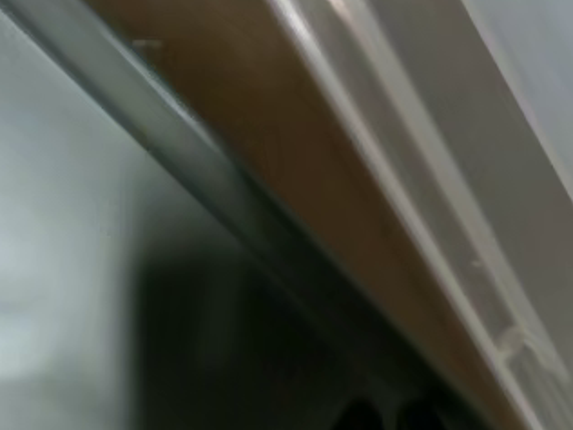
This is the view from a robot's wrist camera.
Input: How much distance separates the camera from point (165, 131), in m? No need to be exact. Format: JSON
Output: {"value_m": 0.10}
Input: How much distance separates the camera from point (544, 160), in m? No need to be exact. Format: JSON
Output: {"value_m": 0.11}
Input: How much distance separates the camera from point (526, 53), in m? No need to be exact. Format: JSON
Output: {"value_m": 0.11}
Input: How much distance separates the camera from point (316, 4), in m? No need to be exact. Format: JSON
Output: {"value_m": 0.10}
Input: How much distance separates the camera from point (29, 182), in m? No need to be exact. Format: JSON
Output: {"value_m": 0.10}
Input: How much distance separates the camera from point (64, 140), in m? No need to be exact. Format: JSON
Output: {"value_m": 0.10}
